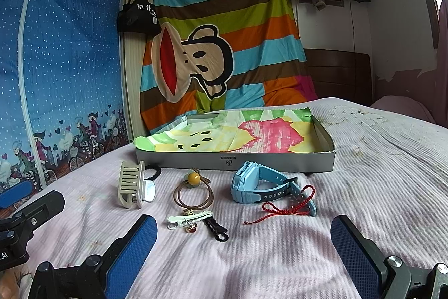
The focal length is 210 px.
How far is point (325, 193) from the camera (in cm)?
23.2
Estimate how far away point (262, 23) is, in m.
1.432
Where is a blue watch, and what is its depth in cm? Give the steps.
Position in the image: (244, 183)
Opposite edges: (232, 182), (297, 182)
Apparent size = 297 − 232 = 65 px
Actual size ≈ 7.8 cm
Distance = focal length × actual size / apparent size = 210 × 7.8 / 65 = 25.2 cm
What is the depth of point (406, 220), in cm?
15.4
